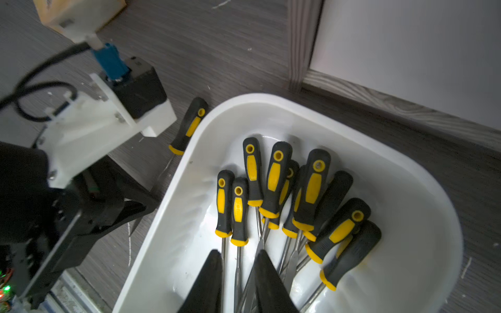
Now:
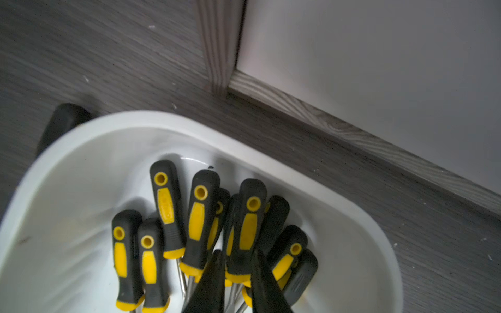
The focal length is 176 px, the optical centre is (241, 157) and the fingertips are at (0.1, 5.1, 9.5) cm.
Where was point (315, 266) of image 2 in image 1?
[377, 235]
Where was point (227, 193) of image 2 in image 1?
[297, 164]
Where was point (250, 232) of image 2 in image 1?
[315, 188]
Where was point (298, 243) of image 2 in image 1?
[360, 211]
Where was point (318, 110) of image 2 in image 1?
[384, 94]
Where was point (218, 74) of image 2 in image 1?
[296, 72]
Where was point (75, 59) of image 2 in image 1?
[204, 76]
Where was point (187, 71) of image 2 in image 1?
[271, 76]
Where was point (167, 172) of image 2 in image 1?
[254, 144]
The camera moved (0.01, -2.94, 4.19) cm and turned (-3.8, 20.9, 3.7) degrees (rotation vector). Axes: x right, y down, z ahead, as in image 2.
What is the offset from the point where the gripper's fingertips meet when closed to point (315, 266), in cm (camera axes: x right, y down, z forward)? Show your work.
Same point in image 1: (377, 235)
Lens distortion: small
Corrected for the turn = (377, 235) rotated by (3.8, -20.9, -3.7) degrees = (296, 204)
Shift in y = 204 - 266 = -62 px
Pixels from centre = 204 - 157 = 47 px
Depth = (focal length * move down - pixels from centre * move ahead) / shift = (176 * (-2.94) - 47 * 4.19) / (-62) = (-517.44 - 196.93) / (-62) = -714.37 / (-62) = 11.5 cm
Right of the camera ≈ 4.9 cm
Down from the camera ≈ 6.6 cm
Offset = (right, down, depth) - fingertips = (4.9, 6.6, 11.5) - (0.1, 5.1, 9.5) = (4.8, 1.5, 2.0) cm
Is that point where the fingertips would close? no
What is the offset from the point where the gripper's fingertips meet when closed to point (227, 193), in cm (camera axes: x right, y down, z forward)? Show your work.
Same point in image 1: (297, 164)
Lens distortion: small
Corrected for the turn = (297, 164) rotated by (3.8, -20.9, -3.7) degrees = (231, 151)
Shift in y = 151 - 193 = -42 px
Pixels from centre = 151 - 157 = -6 px
Depth = (focal length * move down - pixels from centre * move ahead) / shift = (176 * (-2.94) - (-6) * 4.19) / (-42) = (-517.44 - (-25.14)) / (-42) = -492.3 / (-42) = 11.7 cm
Right of the camera ≈ -0.9 cm
Down from the camera ≈ 2.2 cm
Offset = (right, down, depth) - fingertips = (-0.9, 2.2, 11.7) - (0.1, 5.1, 9.5) = (-1.0, -2.9, 2.2) cm
Is that point where the fingertips would close? no
